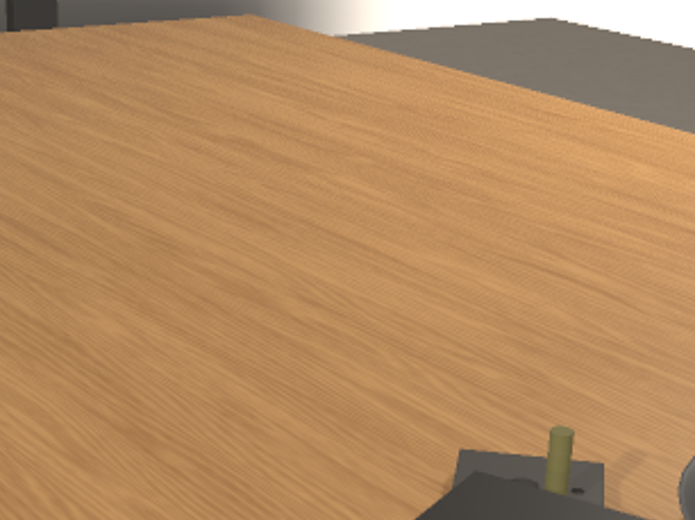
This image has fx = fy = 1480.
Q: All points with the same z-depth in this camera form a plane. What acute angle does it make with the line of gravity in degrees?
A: 18
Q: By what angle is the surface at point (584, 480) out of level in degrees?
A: 2
